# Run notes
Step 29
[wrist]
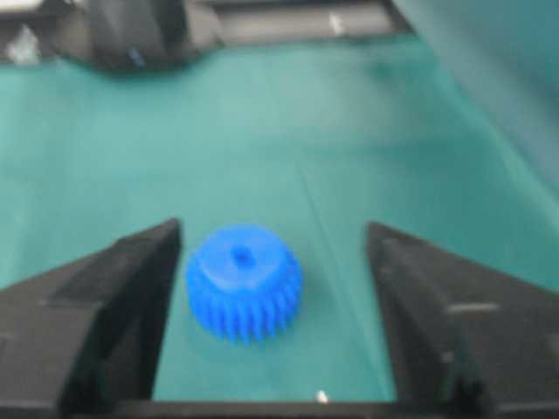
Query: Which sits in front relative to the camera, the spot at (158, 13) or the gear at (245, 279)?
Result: gear at (245, 279)
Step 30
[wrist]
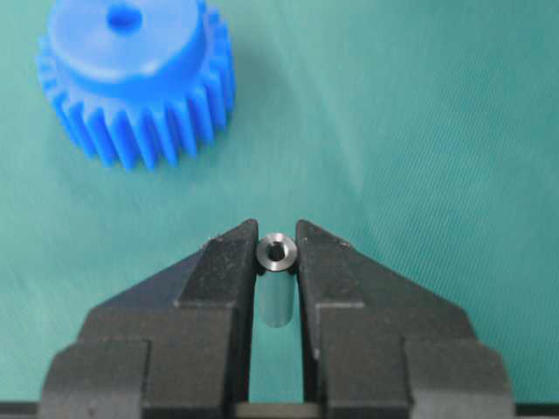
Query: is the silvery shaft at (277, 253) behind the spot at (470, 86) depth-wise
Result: no
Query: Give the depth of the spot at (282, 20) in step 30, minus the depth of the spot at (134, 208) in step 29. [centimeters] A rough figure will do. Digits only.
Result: -21
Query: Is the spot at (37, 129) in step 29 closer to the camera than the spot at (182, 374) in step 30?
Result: no
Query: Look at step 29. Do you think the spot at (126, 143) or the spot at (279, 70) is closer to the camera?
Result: spot at (126, 143)
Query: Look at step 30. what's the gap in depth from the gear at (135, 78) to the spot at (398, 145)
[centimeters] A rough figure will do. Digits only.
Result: 4
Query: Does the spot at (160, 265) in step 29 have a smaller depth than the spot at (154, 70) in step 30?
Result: yes
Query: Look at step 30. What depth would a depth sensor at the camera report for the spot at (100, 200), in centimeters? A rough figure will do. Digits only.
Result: 23
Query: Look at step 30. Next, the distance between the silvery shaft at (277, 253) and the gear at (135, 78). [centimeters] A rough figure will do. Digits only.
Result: 10
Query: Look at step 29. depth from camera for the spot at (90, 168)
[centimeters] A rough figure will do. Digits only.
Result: 53
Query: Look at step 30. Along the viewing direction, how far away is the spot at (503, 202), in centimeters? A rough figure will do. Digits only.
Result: 23
